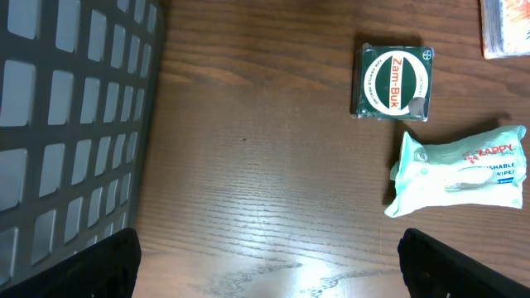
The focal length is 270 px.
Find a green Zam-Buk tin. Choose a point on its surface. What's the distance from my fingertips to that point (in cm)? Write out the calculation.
Where the fingertips would meet: at (263, 244), depth ~ 9.5 cm
Green Zam-Buk tin: at (392, 75), depth ~ 23.1 cm
Ahead = object depth - fingertip depth = 23.1 - 9.5 = 13.6 cm
Right of the fingertips ~ 11.0 cm
Down from the fingertips ~ -9.8 cm
Distance = sqrt(ahead**2 + right**2 + down**2) = sqrt(13.6**2 + 11.0**2 + (-9.8)**2) = 20.0 cm
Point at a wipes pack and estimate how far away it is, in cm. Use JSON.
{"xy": [468, 170], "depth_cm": 22.4}
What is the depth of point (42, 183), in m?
0.131
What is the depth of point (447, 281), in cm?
6.7
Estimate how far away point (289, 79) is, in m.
0.262
